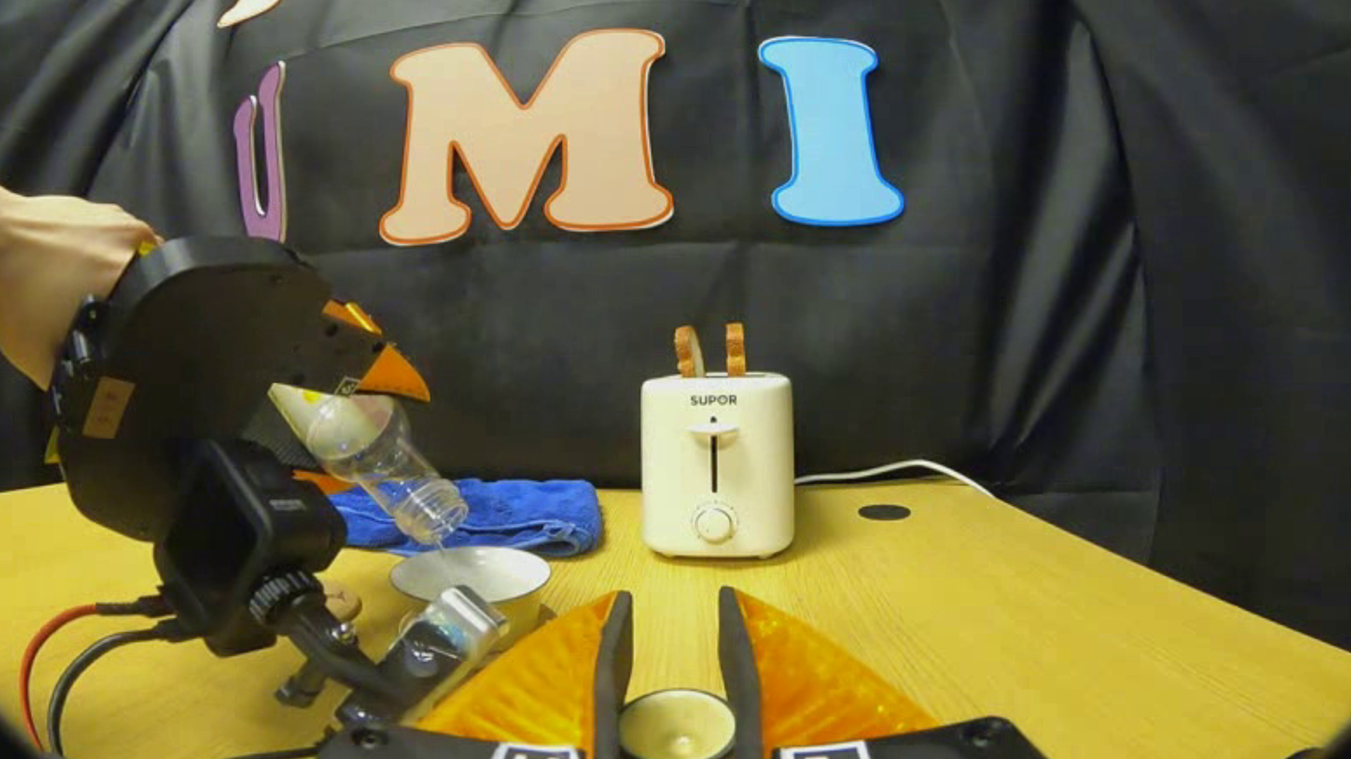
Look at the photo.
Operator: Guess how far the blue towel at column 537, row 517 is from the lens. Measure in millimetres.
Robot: approximately 471 millimetres
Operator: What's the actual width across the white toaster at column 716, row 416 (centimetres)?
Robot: approximately 12.7 centimetres
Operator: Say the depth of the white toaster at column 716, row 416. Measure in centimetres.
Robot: approximately 43.6 centimetres
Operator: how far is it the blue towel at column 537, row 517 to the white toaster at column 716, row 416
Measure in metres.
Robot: approximately 0.197 metres
